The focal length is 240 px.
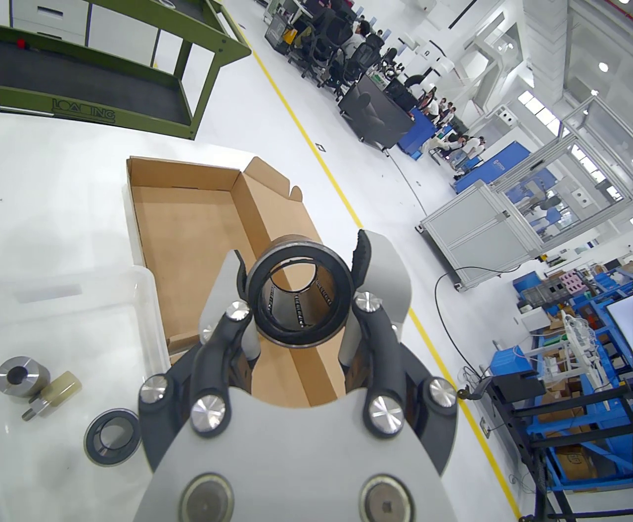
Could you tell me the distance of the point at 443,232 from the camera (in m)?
2.755

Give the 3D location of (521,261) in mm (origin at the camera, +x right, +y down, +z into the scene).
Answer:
(2151, 102, 2292)

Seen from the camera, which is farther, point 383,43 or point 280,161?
point 383,43

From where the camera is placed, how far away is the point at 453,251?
2.700 m

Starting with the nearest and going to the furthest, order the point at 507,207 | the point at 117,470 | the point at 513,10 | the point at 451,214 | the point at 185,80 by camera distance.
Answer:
the point at 117,470 → the point at 185,80 → the point at 507,207 → the point at 451,214 → the point at 513,10

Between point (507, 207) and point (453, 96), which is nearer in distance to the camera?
point (507, 207)

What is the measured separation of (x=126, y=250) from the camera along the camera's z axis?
1.247 ft

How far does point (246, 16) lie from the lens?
3833 millimetres

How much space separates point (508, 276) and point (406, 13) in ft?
19.123

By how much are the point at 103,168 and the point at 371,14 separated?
6854 mm

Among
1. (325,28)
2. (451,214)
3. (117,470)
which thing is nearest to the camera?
(117,470)

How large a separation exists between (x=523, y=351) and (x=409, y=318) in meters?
2.382

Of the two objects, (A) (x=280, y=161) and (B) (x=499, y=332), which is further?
(B) (x=499, y=332)

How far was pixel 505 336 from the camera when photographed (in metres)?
2.752

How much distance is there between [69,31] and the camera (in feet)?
3.820

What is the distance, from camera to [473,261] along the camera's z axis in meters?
2.581

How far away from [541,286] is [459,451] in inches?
150.46

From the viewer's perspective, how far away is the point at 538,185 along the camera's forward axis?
7.595 ft

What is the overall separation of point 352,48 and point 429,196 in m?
2.865

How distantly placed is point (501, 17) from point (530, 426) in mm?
6921

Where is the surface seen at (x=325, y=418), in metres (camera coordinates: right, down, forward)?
(0.004, 0.041, 0.057)

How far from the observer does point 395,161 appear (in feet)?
13.893

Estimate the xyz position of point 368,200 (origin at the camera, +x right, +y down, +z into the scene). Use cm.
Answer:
(62.7, -54.5, 253.9)
